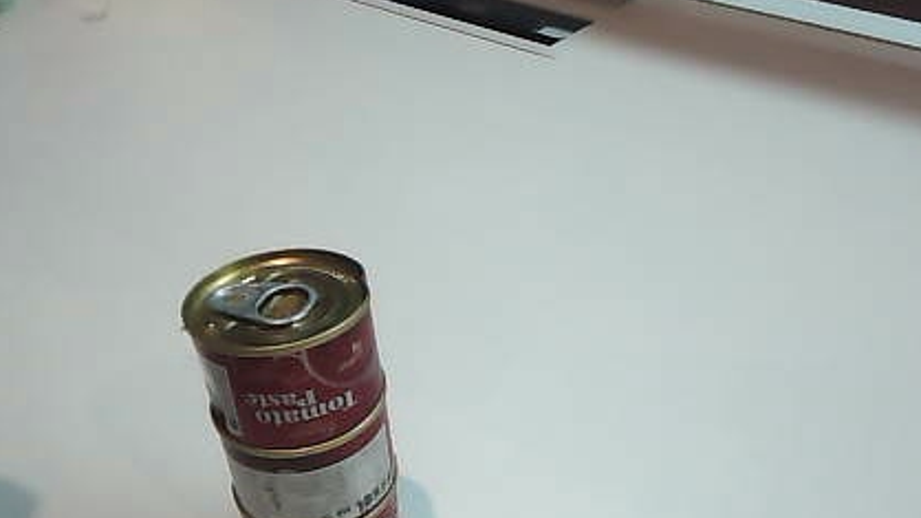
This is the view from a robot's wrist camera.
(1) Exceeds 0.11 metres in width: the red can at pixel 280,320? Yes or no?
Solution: No
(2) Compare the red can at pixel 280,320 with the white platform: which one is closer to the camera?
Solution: red can
